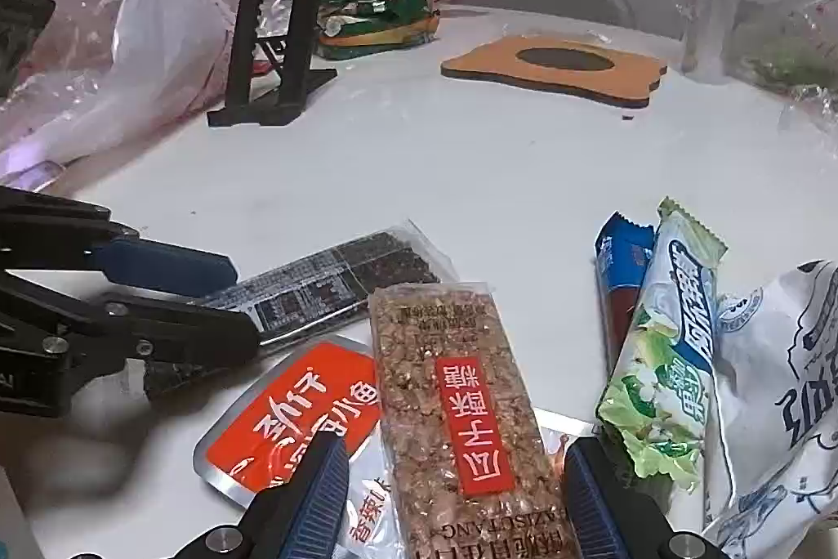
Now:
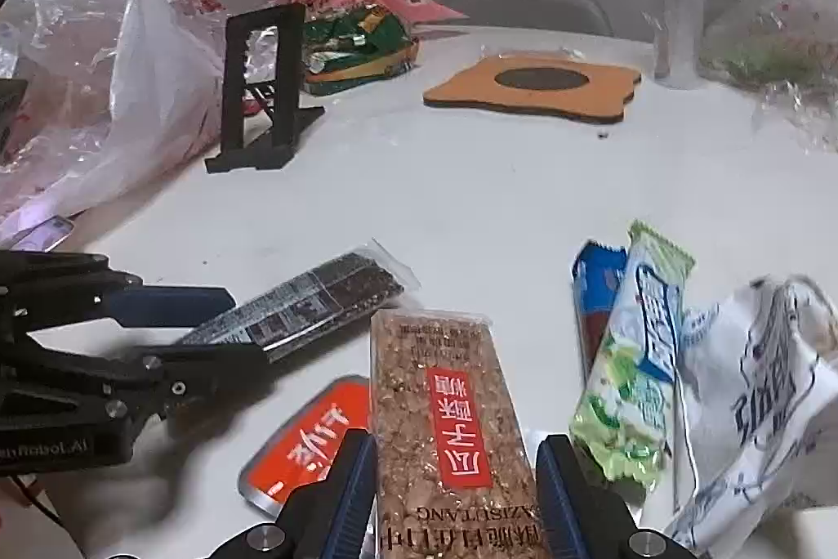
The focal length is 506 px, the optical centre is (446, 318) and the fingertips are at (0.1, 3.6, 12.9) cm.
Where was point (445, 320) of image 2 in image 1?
[447, 295]
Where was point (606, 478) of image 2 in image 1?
[636, 475]
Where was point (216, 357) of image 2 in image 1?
[197, 321]
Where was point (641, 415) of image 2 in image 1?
[680, 404]
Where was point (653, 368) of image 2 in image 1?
[690, 353]
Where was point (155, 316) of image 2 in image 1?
[147, 275]
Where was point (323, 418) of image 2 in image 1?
[297, 384]
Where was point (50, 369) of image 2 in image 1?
[2, 293]
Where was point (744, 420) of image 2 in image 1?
[794, 418]
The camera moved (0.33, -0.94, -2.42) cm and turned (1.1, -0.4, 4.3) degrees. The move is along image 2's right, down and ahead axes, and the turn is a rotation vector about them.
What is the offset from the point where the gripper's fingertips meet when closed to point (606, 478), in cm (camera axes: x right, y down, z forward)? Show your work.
In image 1: (636, 475)
Lens distortion: large, but it has little effect on this depth
Without the rotation = (636, 475) rotated by (-1.1, 0.4, -4.3) degrees = (653, 471)
Disparity in x = 653 - 606 = 47 px
Pixels from centre = 653 - 446 = 207 px
Depth = (focal length × move right - pixels from centre × move ahead) / disparity = (506 × 0.33 - 207 × (-2.42)) / 47 = (166.98 - (-500.94)) / 47 = 667.92 / 47 = 14.2 cm
Right of the camera ≈ 4.8 cm
Down from the camera ≈ 4.8 cm
Offset = (right, down, depth) - fingertips = (4.8, 4.8, 14.2) - (0.1, 3.6, 12.9) = (4.7, 1.2, 1.3) cm
Between the fingers? maybe
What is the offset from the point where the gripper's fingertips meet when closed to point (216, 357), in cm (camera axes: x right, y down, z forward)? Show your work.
In image 1: (197, 321)
Lens distortion: too large to triangulate
Estimated depth ≈ 16.9 cm
Right of the camera ≈ -8.3 cm
Down from the camera ≈ 1.4 cm
Offset = (right, down, depth) - fingertips = (-8.3, 1.4, 16.9) - (0.1, 3.6, 12.9) = (-8.4, -2.2, 4.0) cm
Between the fingers? no
